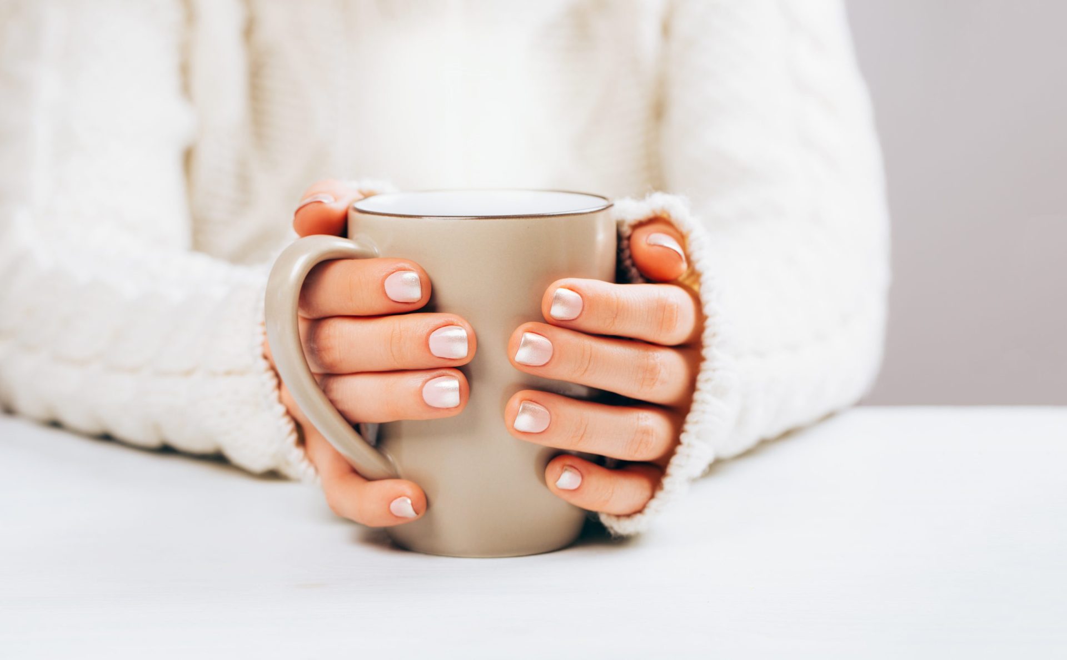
**Question:** how far away is the mug rim from the camera in this shot
(Unit: cm) Reply in plain English.
**Answer:** The depth of the mug rim is 36.4 cm.

**Question:** how far away is the beige mug located at (494, 299) from the camera in this shot
(Unit: cm) Reply in plain English.
**Answer:** The depth of the beige mug located at (494, 299) is 37.0 cm.

**Question:** how far away is the mug handle from the camera in this shot
(Unit: cm) Reply in plain English.
**Answer:** The depth of the mug handle is 36.7 cm.

**Question:** What's the physical length of the mug rim? (Unit: cm) Reply in plain English.
**Answer:** The longest visible dimension of the mug rim is 8.3 cm.

**Question:** Do you know how wide the beige mug located at (494, 299) is? (Unit: cm) Reply in plain English.
**Answer:** For the beige mug located at (494, 299), the width is 9.8 cm.

**Question:** what length is the mug handle
(Unit: cm) Reply in plain English.
**Answer:** Judging from the image, the mug handle is about 7.1 cm long.

